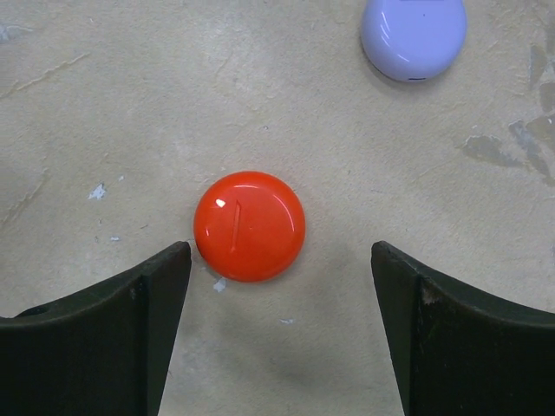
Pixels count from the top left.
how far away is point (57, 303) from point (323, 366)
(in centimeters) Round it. About 13 cm
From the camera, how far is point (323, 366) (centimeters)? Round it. About 17 cm
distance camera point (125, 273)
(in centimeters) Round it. About 11 cm
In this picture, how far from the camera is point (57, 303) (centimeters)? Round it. About 8 cm
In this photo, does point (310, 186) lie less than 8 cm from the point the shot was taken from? No
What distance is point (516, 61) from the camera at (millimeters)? About 178 mm
